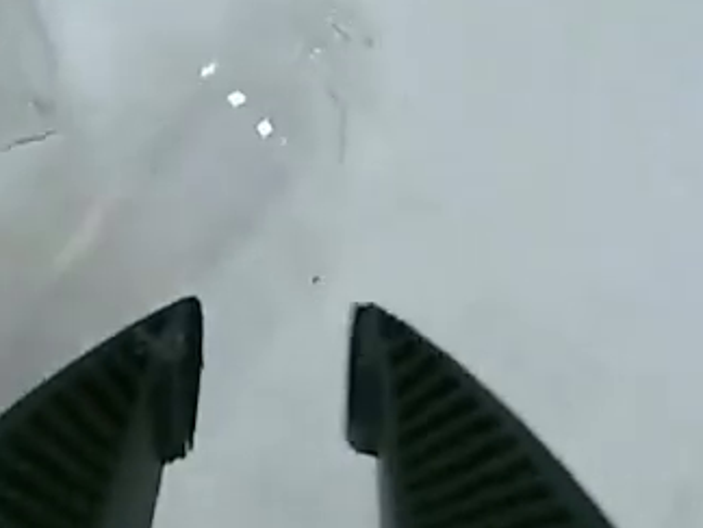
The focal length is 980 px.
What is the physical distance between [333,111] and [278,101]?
1.3 cm

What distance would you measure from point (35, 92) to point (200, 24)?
4.2cm

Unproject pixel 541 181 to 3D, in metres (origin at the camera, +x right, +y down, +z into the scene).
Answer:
(0.042, -0.019, 0.223)

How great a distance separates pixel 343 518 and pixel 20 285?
9.6 centimetres

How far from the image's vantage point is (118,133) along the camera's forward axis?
8.84 inches

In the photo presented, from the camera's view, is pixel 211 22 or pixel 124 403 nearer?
pixel 124 403

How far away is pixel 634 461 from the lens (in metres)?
0.23

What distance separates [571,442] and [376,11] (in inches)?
4.25

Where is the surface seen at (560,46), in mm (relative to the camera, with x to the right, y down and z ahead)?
(46, -48, 217)

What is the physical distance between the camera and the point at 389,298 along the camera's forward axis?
22.8 cm

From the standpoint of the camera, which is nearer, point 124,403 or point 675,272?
point 124,403

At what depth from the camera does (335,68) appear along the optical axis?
22.0 cm

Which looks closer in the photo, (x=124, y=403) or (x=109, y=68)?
(x=124, y=403)

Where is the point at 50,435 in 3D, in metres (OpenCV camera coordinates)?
(-0.033, 0.019, 0.106)

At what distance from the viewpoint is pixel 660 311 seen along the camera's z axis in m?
0.23

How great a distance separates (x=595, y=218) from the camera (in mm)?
224

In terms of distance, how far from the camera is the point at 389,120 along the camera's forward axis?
0.727ft

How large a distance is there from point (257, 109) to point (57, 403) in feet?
0.40

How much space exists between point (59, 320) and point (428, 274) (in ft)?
0.29

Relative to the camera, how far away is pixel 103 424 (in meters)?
0.11

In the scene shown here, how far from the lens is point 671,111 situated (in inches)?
8.61
